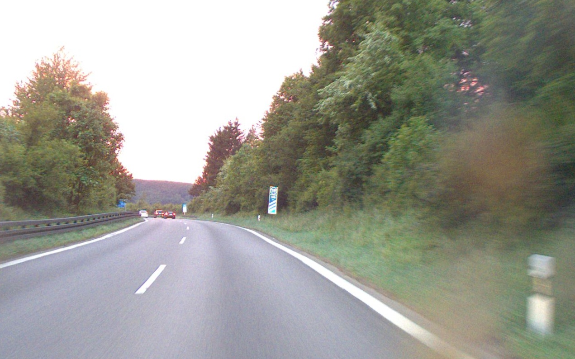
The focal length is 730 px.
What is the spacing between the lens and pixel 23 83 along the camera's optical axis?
7232 cm

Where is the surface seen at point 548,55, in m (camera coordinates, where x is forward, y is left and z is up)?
(17.55, -6.12, 2.76)

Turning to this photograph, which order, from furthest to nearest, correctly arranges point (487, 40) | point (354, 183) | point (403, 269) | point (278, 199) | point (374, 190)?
1. point (278, 199)
2. point (354, 183)
3. point (374, 190)
4. point (487, 40)
5. point (403, 269)

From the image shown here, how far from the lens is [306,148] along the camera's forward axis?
197 feet

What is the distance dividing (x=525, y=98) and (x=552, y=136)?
2969 centimetres

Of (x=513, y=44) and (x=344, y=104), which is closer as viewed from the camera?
(x=513, y=44)

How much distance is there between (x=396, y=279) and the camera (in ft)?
43.7

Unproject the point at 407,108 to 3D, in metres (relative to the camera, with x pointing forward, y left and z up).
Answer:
(36.72, -5.96, 3.37)

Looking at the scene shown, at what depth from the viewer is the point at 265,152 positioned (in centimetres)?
7595

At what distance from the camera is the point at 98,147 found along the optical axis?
53.3 meters

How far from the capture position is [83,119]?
53834 millimetres

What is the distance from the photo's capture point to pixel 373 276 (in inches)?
589

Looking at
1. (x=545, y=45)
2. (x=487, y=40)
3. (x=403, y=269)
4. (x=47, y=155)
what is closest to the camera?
(x=403, y=269)

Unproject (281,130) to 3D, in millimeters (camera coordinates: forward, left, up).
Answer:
(67516, 595, 4263)

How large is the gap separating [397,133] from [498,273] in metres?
26.3

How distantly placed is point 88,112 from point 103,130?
1970mm

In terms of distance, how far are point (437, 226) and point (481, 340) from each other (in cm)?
1210

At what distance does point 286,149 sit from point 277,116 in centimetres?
1008

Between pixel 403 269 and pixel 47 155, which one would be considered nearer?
pixel 403 269

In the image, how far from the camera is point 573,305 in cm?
975

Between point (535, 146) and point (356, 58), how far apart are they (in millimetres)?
29265

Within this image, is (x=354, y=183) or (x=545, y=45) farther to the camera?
(x=354, y=183)

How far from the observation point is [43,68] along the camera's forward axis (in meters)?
74.3
